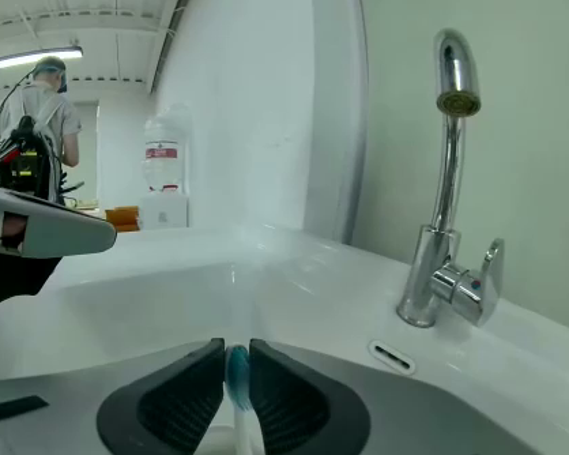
<question>Distance of the point at (155, 61) from the lens?</question>
<answer>approximately 216.4 cm</answer>
<question>How far off is the point at (91, 79) from whoever took this picture?</question>
<answer>approximately 234.6 cm</answer>
<question>Which is further off, the point at (127, 111) or the point at (139, 273)?</question>
<answer>the point at (127, 111)</answer>
